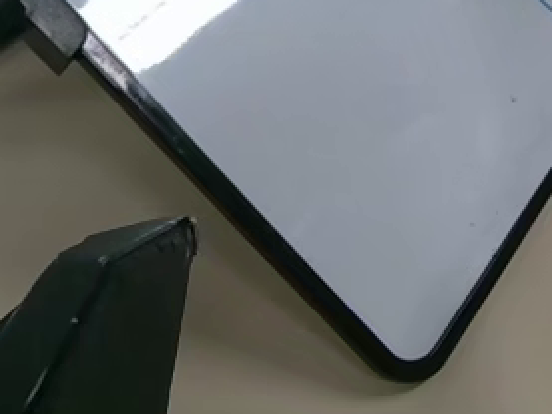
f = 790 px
<question>i need the depth for point (32,343)</question>
<answer>~70mm</answer>
<question>Distance of point (88,405) from the lens?</question>
<answer>~71mm</answer>
<question>Please give distance of point (88,405) from point (212,86).</question>
<answer>~103mm</answer>
<question>What's the distance between point (32,343) and point (471,329)?</question>
<answer>~141mm</answer>
<question>How far into the scene is point (377,14), counting from the camera?</question>
<answer>~187mm</answer>
<question>Tell me if point (212,86) is nearer to the camera than 400mm.</question>
<answer>yes</answer>
